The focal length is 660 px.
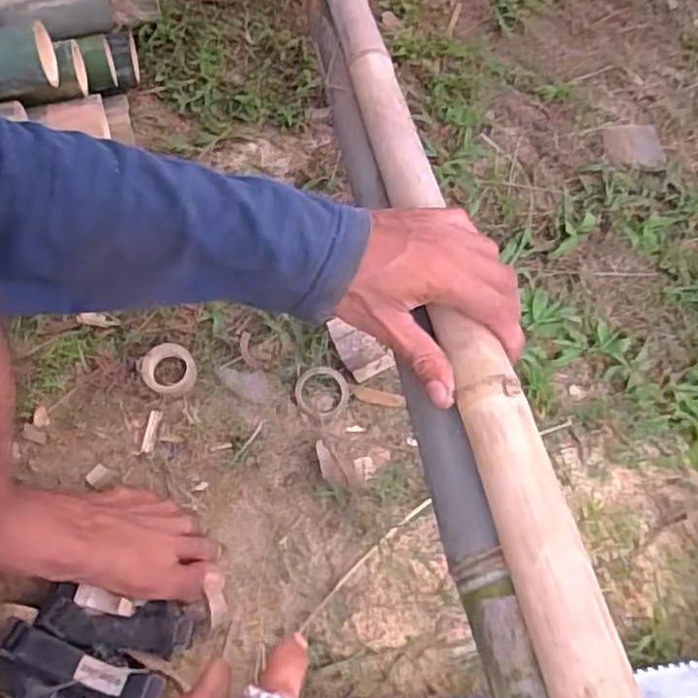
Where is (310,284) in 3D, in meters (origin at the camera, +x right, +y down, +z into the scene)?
(-0.026, -0.043, 0.425)

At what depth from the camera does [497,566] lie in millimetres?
389

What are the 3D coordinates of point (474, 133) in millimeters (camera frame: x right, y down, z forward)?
(153, -273, 833)

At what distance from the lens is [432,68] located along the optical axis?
0.880 meters

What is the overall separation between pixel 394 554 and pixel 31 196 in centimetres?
41.9

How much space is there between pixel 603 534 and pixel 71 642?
1.497 ft

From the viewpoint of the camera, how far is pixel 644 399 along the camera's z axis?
27.47 inches

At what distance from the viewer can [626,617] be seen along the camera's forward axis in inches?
22.90

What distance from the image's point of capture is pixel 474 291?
0.427 metres

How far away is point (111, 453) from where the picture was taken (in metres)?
0.653

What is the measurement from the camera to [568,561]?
36.2 cm

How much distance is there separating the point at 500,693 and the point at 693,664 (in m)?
0.233

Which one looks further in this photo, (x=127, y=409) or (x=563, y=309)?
(x=563, y=309)

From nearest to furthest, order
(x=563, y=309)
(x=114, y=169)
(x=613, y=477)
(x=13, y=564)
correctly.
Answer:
(x=114, y=169), (x=13, y=564), (x=613, y=477), (x=563, y=309)

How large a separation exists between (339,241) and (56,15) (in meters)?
0.520

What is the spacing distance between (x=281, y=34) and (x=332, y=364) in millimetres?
500

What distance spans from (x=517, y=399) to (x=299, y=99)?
0.595m

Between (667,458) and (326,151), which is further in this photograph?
(326,151)

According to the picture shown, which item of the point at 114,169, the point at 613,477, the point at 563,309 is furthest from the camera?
the point at 563,309

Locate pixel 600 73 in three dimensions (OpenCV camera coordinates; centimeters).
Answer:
(32.8, -36.9, 89.8)

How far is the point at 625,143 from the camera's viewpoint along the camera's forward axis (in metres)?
0.845

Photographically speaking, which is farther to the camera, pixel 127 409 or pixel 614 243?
pixel 614 243

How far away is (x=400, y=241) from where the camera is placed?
429mm
